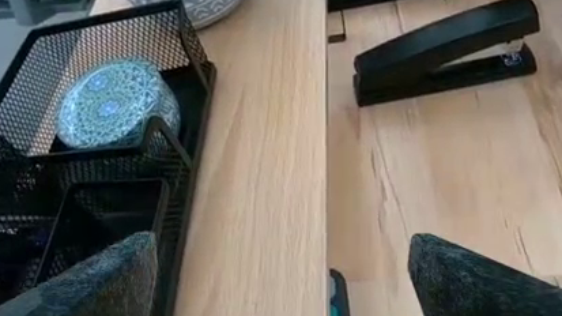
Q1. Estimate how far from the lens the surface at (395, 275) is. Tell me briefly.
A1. Around 32.9 centimeters.

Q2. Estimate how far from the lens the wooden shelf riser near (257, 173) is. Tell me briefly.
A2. Around 22.8 centimeters.

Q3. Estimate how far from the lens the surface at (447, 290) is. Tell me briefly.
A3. Around 9.2 centimeters.

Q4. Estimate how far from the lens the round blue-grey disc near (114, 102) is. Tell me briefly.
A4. Around 22.0 centimeters.

